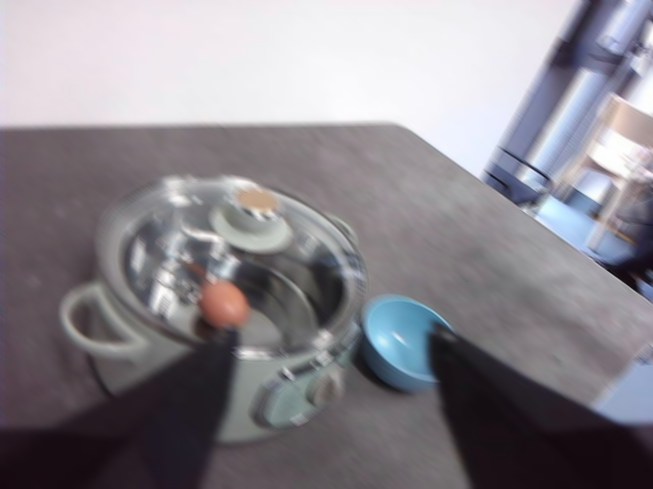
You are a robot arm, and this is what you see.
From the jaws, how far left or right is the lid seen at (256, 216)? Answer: 6.6 centimeters left
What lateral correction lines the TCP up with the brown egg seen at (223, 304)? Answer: 11.2 centimeters left
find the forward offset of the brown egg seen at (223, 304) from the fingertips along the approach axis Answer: 30.3 centimeters
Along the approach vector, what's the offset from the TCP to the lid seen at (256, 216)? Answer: 26.1 centimeters
